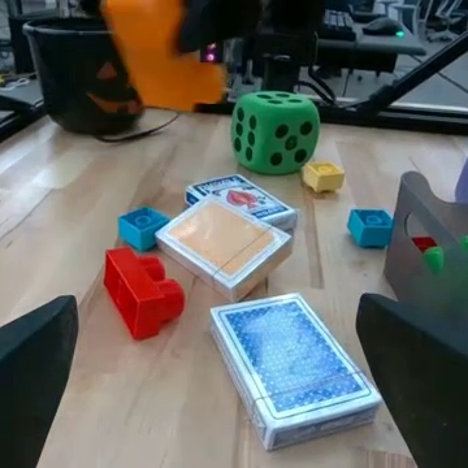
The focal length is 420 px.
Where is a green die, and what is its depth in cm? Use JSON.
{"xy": [276, 122], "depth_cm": 46.5}
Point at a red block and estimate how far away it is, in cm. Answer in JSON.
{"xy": [146, 294], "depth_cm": 27.4}
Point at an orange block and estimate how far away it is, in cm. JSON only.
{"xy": [177, 82], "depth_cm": 27.2}
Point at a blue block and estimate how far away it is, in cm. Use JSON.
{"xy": [141, 222], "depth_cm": 36.4}
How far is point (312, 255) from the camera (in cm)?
37.0
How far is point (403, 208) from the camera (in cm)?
30.3
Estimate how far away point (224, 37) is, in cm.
27.9
